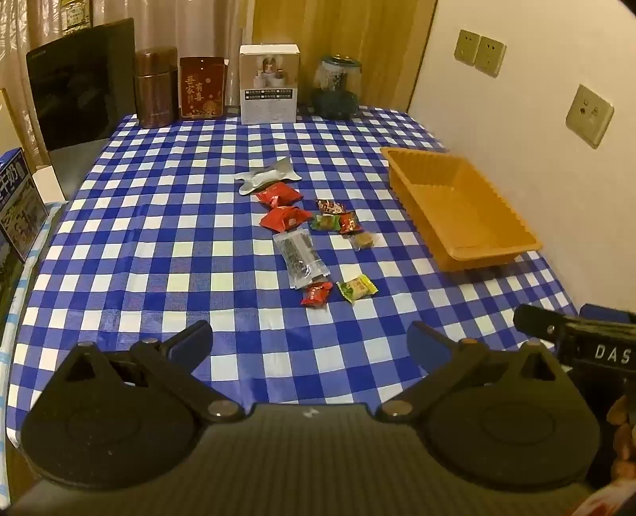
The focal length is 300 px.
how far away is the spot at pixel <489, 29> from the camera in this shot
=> approx. 44.8 centimeters
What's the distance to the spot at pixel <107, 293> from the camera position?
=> approx. 30.1 centimeters
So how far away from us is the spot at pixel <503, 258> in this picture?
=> approx. 39.1 centimeters
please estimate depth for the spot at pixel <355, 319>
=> approx. 33.1 centimeters
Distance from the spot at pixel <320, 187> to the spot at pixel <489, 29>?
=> approx. 57.7 centimeters
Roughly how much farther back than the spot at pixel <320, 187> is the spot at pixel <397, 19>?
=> approx. 11.0 centimeters
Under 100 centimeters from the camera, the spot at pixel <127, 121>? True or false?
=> true
